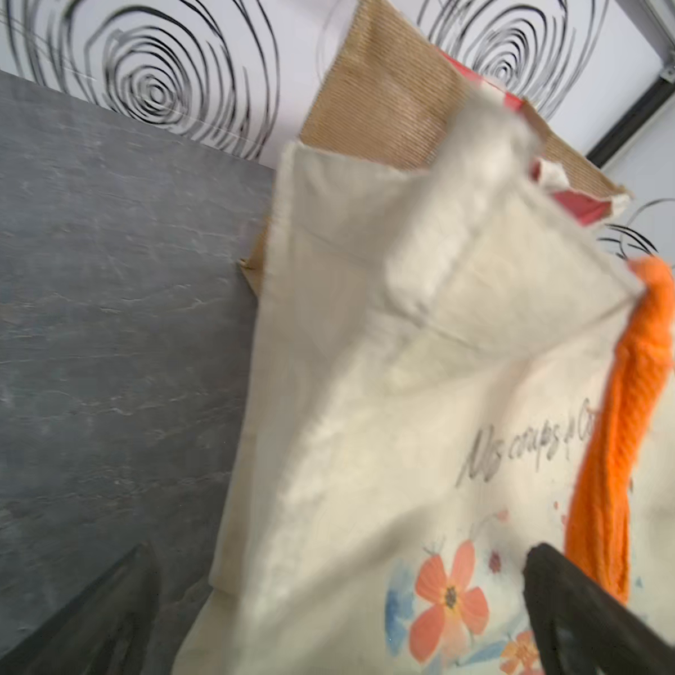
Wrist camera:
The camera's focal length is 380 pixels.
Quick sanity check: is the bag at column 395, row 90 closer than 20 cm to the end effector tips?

no

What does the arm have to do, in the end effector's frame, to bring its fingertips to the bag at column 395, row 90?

3.5 cm right, 11.5 cm up, 24.2 cm forward

